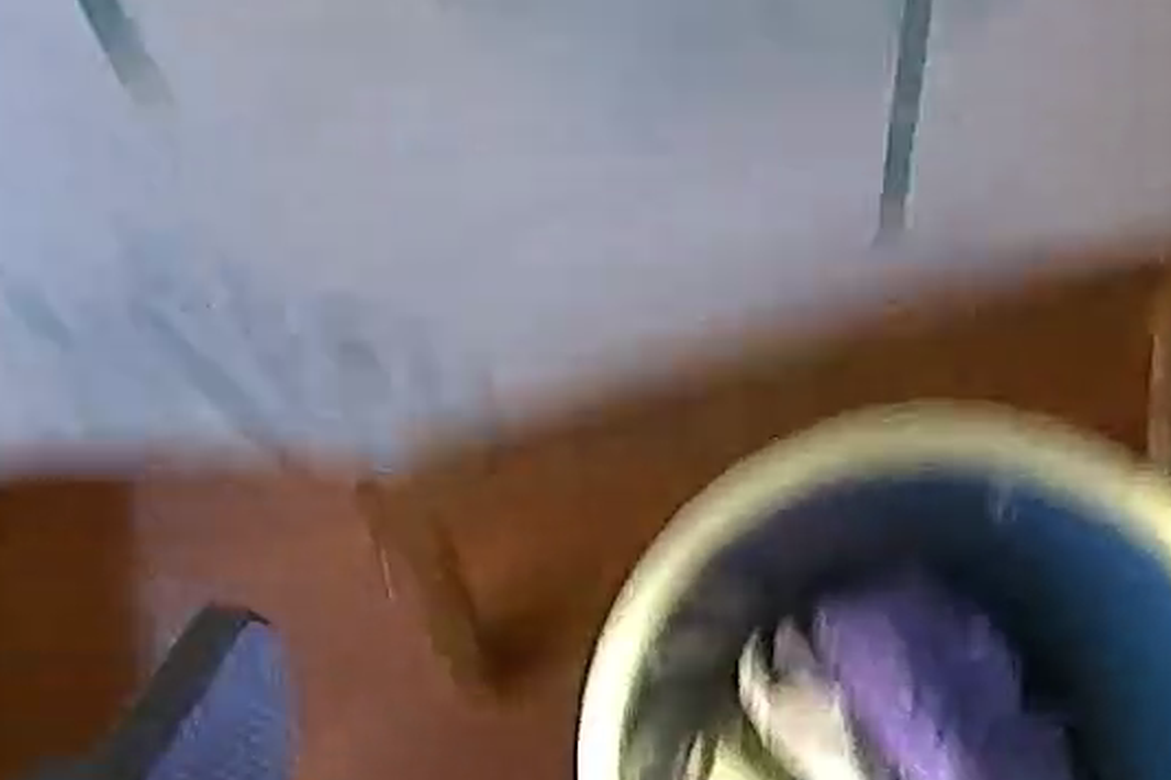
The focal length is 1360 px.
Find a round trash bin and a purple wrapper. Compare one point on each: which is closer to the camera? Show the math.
Round trash bin: pixel (1090, 556), depth ≈ 48.7 cm
Purple wrapper: pixel (932, 686), depth ≈ 54.0 cm
Comparison: 48.7 < 54.0
Closer: round trash bin
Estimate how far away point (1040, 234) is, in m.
0.224
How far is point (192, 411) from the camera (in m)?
0.198
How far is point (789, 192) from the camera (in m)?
0.187
